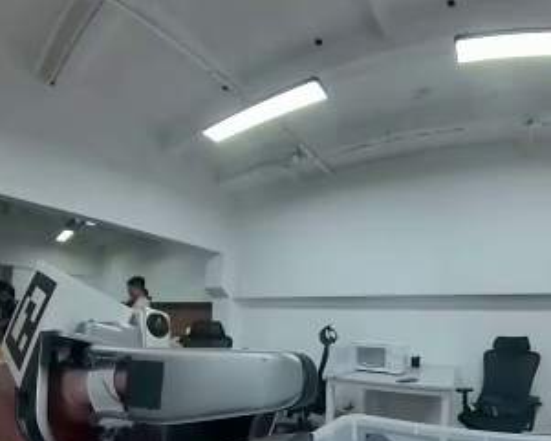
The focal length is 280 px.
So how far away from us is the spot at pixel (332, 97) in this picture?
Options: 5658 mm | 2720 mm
2720 mm
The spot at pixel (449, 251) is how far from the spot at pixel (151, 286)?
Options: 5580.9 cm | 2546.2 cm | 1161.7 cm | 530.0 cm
530.0 cm
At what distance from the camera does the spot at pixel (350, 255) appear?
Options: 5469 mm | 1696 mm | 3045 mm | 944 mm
3045 mm
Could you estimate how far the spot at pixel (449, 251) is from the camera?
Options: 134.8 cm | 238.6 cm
238.6 cm
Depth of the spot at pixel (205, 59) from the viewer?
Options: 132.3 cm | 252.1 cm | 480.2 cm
252.1 cm
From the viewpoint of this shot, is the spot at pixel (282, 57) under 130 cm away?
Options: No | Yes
No
